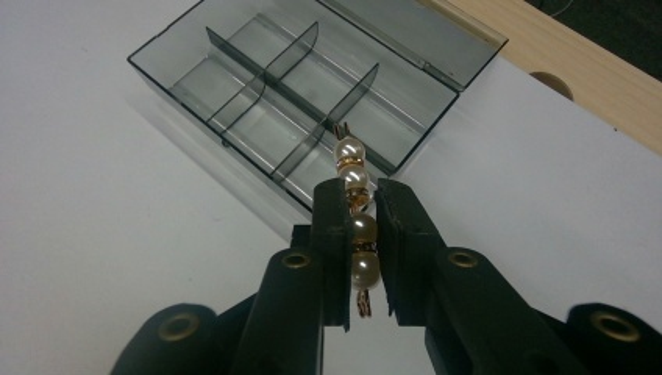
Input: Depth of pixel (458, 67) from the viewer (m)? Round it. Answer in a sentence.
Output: The distance from the camera to pixel (458, 67) is 0.27 m.
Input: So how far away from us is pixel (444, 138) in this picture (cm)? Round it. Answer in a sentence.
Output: Pixel (444, 138) sits 25 cm from the camera.
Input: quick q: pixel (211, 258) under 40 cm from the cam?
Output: yes
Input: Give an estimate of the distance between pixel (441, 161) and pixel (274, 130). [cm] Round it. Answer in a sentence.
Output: The direct distance between pixel (441, 161) and pixel (274, 130) works out to 12 cm.
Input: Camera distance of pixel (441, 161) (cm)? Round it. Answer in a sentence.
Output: In this image, the depth of pixel (441, 161) is roughly 25 cm.
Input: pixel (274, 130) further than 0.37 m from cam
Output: no
